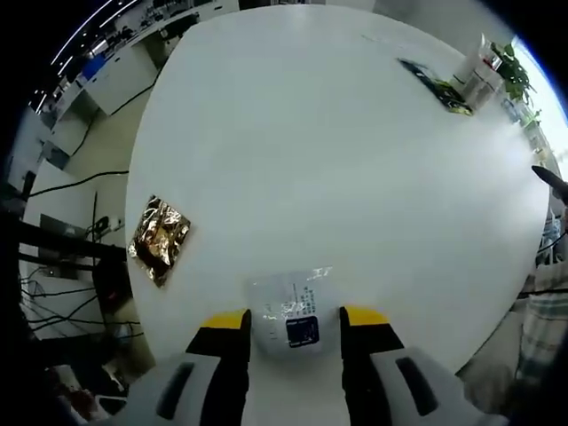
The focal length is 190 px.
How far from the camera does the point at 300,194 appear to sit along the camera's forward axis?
14.2 cm

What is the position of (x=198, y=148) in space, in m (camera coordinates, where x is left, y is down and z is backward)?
(0.091, -0.074, -0.155)

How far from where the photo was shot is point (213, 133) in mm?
159

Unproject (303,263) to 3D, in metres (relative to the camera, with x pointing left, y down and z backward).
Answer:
(-0.007, 0.027, -0.131)

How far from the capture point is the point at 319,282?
0.127 metres

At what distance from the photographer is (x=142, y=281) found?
0.126 metres

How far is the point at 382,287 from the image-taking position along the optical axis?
0.125m

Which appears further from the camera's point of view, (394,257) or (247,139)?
(247,139)

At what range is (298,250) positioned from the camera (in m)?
0.133

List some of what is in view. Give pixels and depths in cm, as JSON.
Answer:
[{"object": "white jar", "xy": [290, 319], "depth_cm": 12.1}]

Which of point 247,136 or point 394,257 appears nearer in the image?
point 394,257

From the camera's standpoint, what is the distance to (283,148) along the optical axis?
0.152 meters

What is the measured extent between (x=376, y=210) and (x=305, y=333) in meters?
0.108

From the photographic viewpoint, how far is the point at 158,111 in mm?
176

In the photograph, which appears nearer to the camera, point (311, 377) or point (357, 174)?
point (311, 377)

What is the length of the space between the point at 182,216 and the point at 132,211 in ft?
0.240

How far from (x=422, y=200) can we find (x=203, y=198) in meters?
0.193

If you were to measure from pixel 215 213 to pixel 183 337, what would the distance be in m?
0.110
